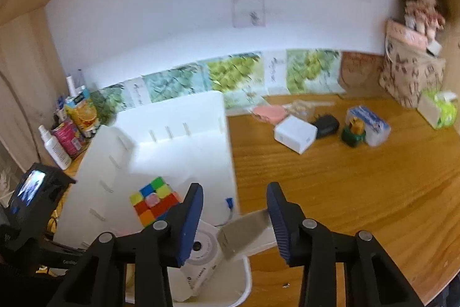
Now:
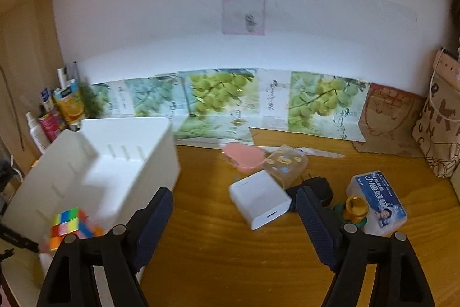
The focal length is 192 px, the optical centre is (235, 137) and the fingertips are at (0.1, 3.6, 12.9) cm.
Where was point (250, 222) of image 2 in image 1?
[298, 148]
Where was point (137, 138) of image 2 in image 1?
[182, 114]
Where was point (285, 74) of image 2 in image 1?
[282, 53]
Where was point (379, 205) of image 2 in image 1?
[370, 121]
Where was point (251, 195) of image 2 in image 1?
[292, 130]
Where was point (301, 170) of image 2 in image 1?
[313, 114]
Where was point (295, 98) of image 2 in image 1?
[290, 70]
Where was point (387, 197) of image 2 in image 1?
[373, 117]
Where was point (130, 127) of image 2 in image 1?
[174, 106]
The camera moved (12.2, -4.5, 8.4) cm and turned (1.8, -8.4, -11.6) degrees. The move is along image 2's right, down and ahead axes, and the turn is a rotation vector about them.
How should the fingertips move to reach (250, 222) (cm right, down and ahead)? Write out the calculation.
In image 1: (298, 148)
Lens distortion: small
Corrected for the turn = (298, 148) rotated by (-1.8, 8.4, 11.6) degrees = (327, 171)
Shift in x = 327 - 250 = 77 px
Pixels from centre = 327 - 235 = 92 px
Depth = (focal length * move right - pixels from centre * move ahead) / shift = (192 * 12.2 - 92 * 8.4) / 77 = (2342.4 - 772.8) / 77 = 1569.6 / 77 = 20.4 cm
Right of the camera ~ 1.8 cm
Down from the camera ~ 9.7 cm
From the fingertips = (right, down, depth) - fingertips = (1.8, 9.7, 20.4) - (0.1, 3.6, 12.9) = (1.7, 6.1, 7.5) cm
Would the fingertips close on that exact spot? no
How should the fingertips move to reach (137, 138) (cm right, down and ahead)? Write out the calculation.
In image 1: (182, 114)
Lens distortion: too large to triangulate
Depth ~ 27.8 cm
Right of the camera ~ -15.6 cm
Down from the camera ~ 0.1 cm
From the fingertips = (right, down, depth) - fingertips = (-15.6, 0.1, 27.8) - (0.1, 3.6, 12.9) = (-15.7, -3.5, 14.9) cm
Would the fingertips close on that exact spot? no
